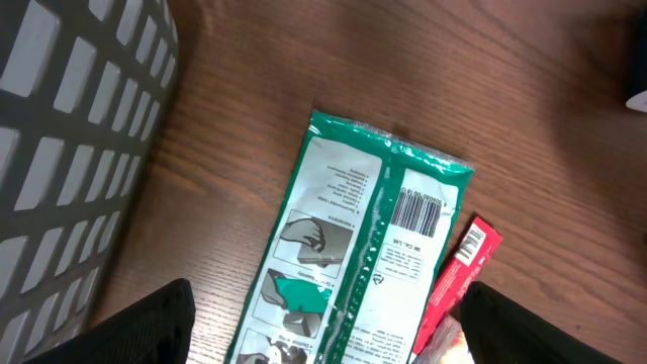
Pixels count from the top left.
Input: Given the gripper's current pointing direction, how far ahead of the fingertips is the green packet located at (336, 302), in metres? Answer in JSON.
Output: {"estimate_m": 0.112}
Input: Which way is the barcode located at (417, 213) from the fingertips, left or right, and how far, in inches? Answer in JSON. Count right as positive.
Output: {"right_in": 2.8}
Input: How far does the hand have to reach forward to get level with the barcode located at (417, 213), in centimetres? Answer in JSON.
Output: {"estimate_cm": 15.1}
